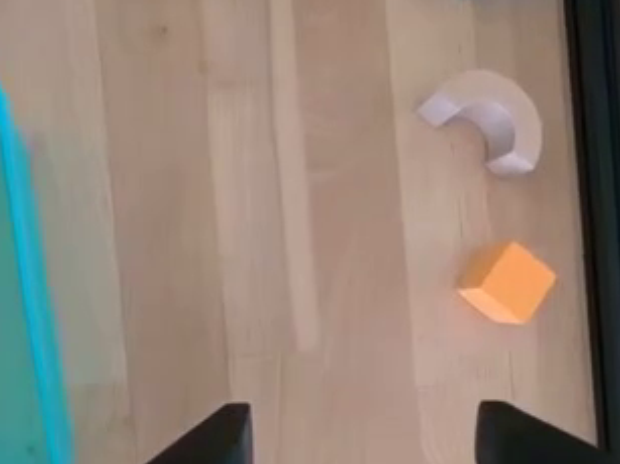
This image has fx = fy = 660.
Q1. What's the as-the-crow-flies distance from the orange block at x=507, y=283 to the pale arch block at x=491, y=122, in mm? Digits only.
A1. 82

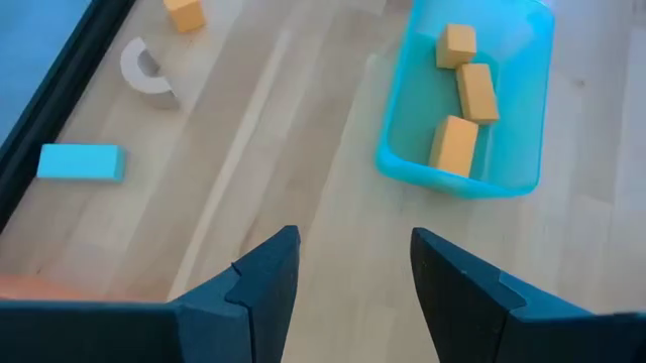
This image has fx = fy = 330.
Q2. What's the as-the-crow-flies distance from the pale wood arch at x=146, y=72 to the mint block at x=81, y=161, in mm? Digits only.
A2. 98

